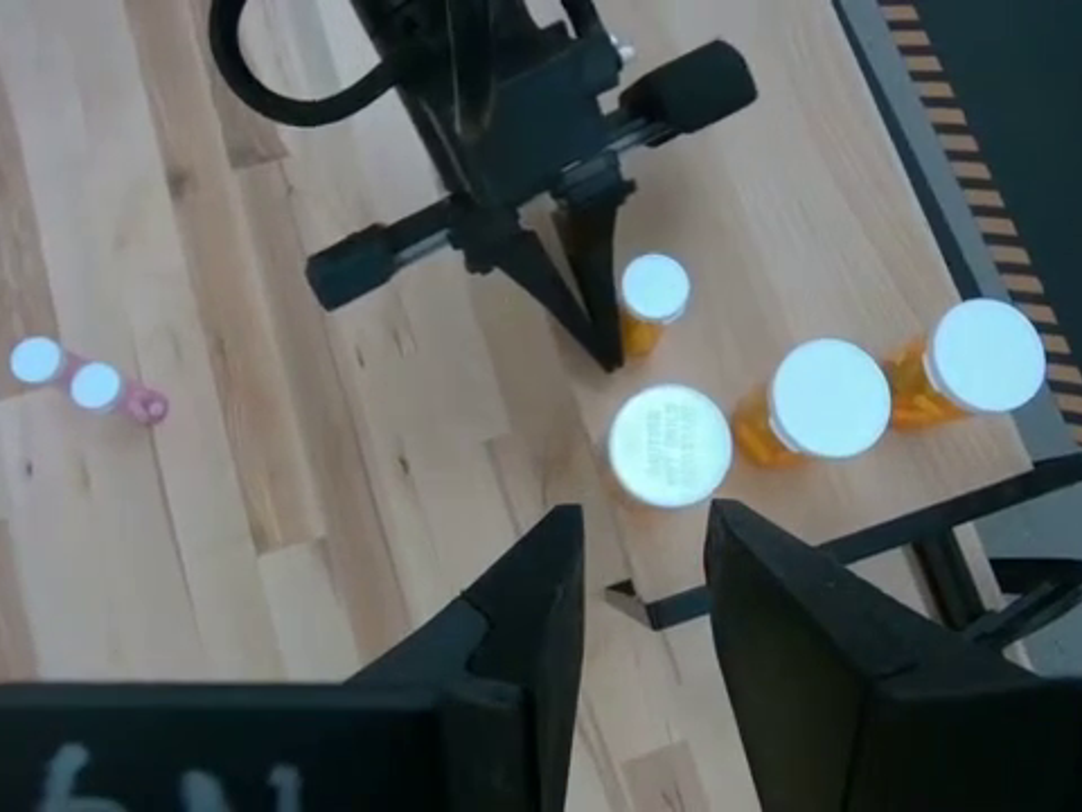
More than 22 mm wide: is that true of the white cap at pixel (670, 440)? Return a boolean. true
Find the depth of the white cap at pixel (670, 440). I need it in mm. approx. 267 mm
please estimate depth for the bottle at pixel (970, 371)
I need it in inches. approx. 11.0 in
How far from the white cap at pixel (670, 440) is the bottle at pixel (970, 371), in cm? approx. 12.0 cm
